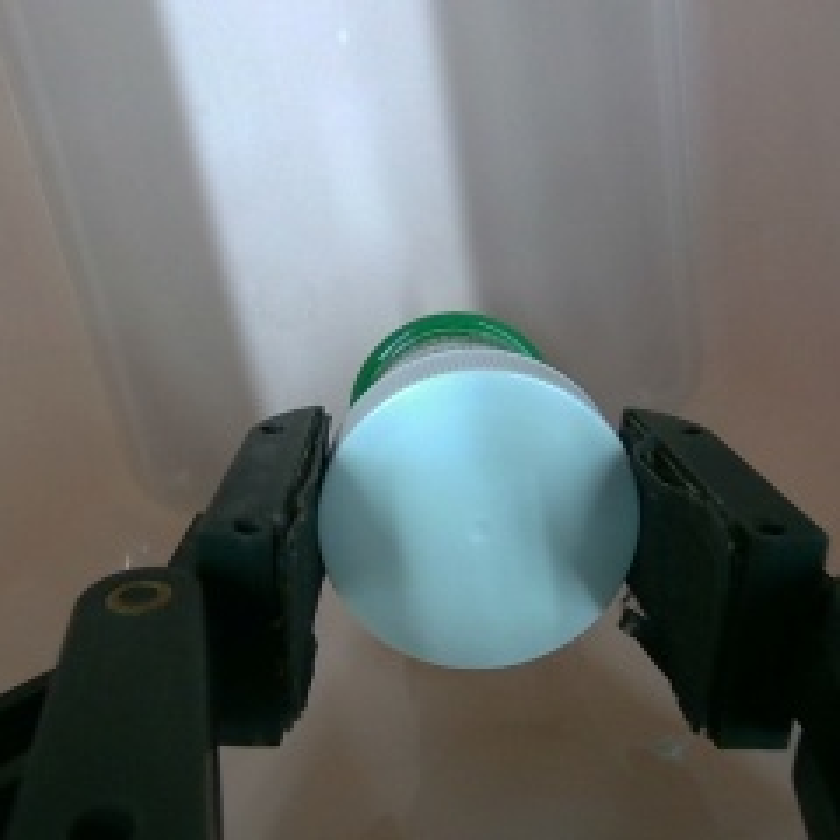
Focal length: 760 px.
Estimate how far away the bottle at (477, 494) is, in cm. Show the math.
True span: about 3.7 cm
Edge pixels: (333, 450), (634, 543)
Span in the image = sqrt((634 - 333)^2 + (543 - 450)^2) = 315 px
Depth = focal length * true span / span in the image = 760 * 3.7 / 315 = 8.9 cm
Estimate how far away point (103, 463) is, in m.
0.183
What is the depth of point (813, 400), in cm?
19.0
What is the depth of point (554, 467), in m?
0.086
